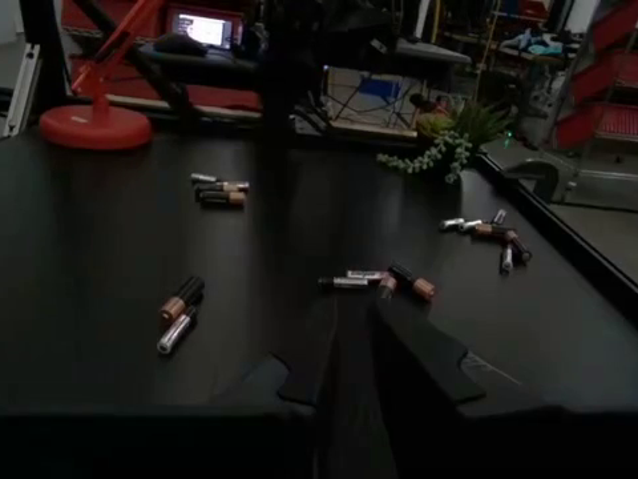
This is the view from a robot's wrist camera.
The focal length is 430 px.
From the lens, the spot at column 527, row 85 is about 445.9cm away.
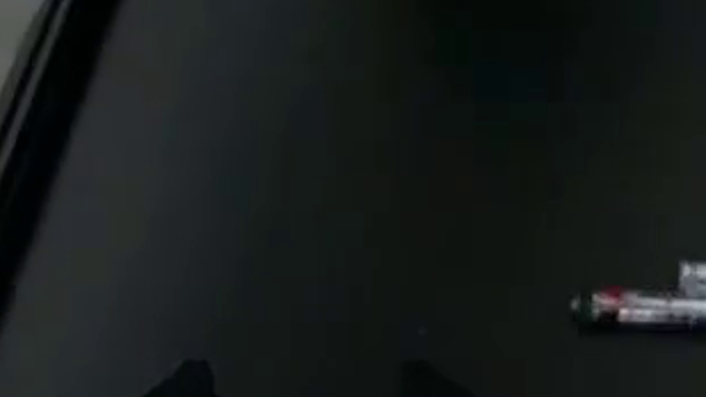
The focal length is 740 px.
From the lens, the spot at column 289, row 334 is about 26.4cm away.
